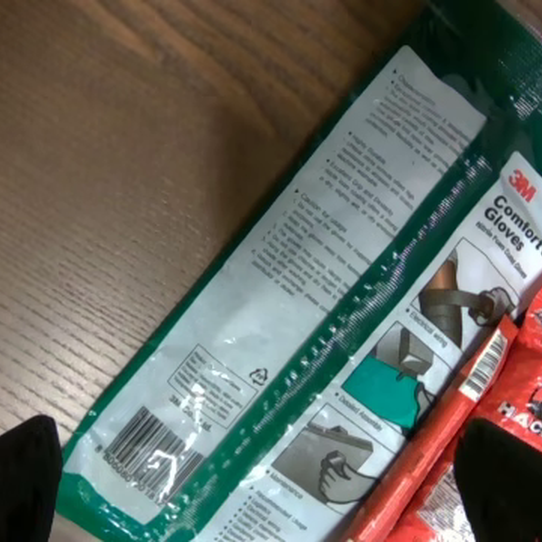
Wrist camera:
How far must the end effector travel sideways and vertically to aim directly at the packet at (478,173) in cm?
Move 9.9 centimeters to the right and 1.6 centimeters up.
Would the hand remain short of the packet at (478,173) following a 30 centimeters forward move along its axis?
No
